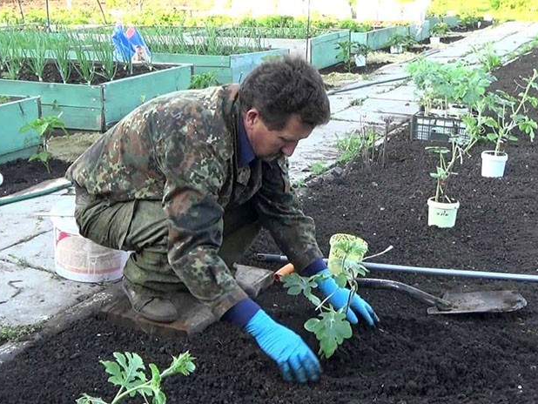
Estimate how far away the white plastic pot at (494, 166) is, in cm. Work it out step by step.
Opposite edges: (494, 150), (494, 178)
Actual size ~ 17.7 cm
Size in the image = 178 - 150 = 28 px
Focal length ~ 700 px
Distance = focal length * actual size / size in the image = 700 * 17.7 / 28 = 442.5 cm
